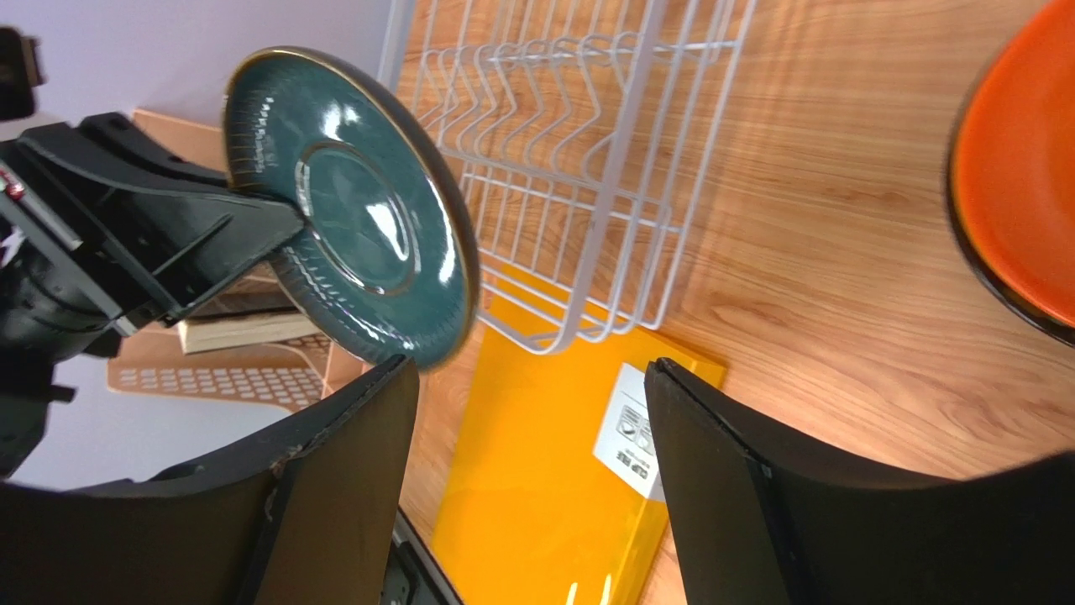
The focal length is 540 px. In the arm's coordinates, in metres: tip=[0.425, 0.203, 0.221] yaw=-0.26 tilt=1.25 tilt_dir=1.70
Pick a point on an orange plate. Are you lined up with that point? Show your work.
Orange plate: pixel (1013, 158)
Going straight down, the gripper lands at: (827, 380)
Error right in the image ≈ 0.088 m
Error up in the image ≈ 0.084 m
Image right, in the arm's axes = (cos(yaw), sin(yaw)) = (cos(-0.26), sin(-0.26)) = (0.966, -0.257)
Image up, in the arm's axes = (-sin(yaw), cos(yaw)) = (0.257, 0.966)
Move = error right × image right + error up × image up = 0.088 × (0.966, -0.257) + 0.084 × (0.257, 0.966) = (0.107, 0.059) m
Target = tip + move = (0.425, 0.203) + (0.107, 0.059) = (0.532, 0.262) m
Distance to move = √(0.107² + 0.059²) = 0.122 m
Lined up (within 0.02 m)? 0.122 ≥ 0.02, so no
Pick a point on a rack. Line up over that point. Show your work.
Rack: pixel (565, 91)
Going straight down, the gripper lands at: (827, 380)
Error right in the image ≈ -0.177 m
Error up in the image ≈ 0.244 m
Image right, in the arm's axes = (cos(yaw), sin(yaw)) = (cos(-0.26), sin(-0.26)) = (0.966, -0.257)
Image up, in the arm's axes = (-sin(yaw), cos(yaw)) = (0.257, 0.966)
Move = error right × image right + error up × image up = -0.177 × (0.966, -0.257) + 0.244 × (0.257, 0.966) = (-0.108, 0.281) m
Target = tip + move = (0.425, 0.203) + (-0.108, 0.281) = (0.317, 0.484) m
Distance to move = √((-0.108)² + 0.281²) = 0.301 m
Lined up already (within 0.02 m)? 0.301 ≥ 0.02, so no
